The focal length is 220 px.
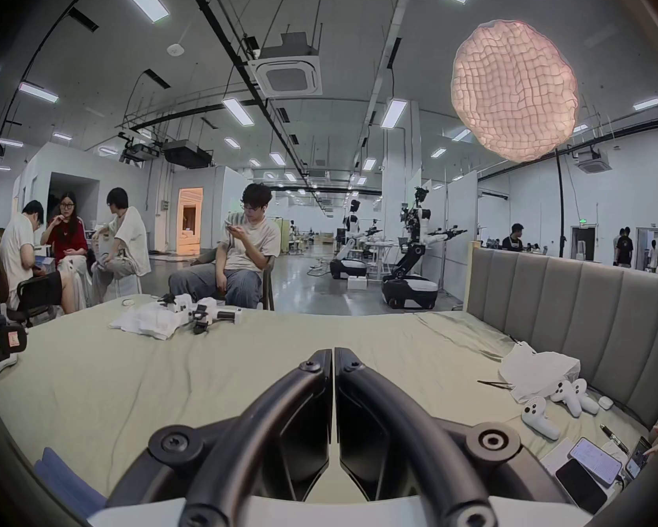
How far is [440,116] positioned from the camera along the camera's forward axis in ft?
17.60

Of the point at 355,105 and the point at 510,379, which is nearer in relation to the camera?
the point at 510,379

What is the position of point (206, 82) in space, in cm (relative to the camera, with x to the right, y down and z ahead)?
(-304.0, -431.6, 369.0)

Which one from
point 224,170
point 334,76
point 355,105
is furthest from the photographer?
point 224,170

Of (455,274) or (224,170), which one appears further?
(224,170)

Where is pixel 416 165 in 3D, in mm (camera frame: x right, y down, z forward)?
(2446, -2735, 5579)

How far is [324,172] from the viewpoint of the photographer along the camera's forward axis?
7810 millimetres

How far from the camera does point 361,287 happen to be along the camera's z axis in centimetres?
358.3

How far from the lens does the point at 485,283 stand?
901 millimetres

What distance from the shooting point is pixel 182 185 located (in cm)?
637.9

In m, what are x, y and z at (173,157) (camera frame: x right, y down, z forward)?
(-4.994, -3.295, 5.483)

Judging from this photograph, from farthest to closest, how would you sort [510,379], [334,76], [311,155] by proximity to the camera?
1. [311,155]
2. [334,76]
3. [510,379]

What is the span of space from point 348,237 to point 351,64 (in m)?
4.08

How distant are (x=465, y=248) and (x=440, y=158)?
570.1 cm

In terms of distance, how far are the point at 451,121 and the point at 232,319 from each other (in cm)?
780.5

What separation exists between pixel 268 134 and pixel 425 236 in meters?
6.41

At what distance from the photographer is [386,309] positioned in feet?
8.60

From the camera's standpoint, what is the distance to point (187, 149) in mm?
5309

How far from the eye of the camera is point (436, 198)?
358.3 cm

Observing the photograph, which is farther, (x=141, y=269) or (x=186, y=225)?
(x=186, y=225)

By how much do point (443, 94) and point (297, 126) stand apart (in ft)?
15.62

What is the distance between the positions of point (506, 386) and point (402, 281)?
221.6cm

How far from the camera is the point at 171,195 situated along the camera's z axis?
20.693 feet
